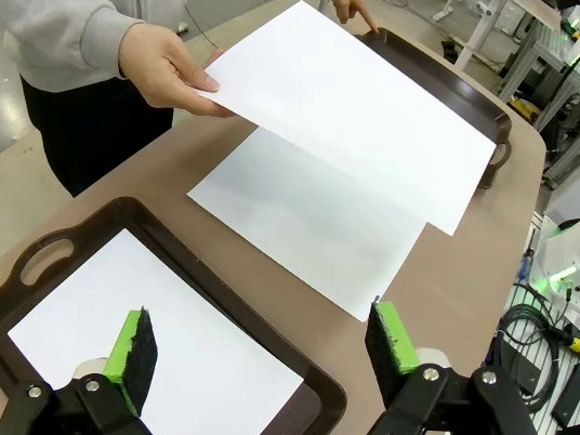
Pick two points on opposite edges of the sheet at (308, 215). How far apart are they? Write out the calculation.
Physical span ≈ 30.2 cm
Endpoints: (224, 160), (396, 273)
Apparent span = √((396 - 224)² + (273 - 160)²) = 206 px
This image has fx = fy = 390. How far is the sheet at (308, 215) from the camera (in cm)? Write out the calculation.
Depth = focal length × physical span / apparent span = 390 × 30.2 / 206 = 57.2 cm
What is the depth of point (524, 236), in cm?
60.0
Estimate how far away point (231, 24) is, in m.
2.293
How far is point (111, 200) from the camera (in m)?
0.488
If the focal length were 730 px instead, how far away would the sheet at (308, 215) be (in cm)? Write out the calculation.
Depth = focal length × physical span / apparent span = 730 × 30.2 / 206 = 107.0 cm
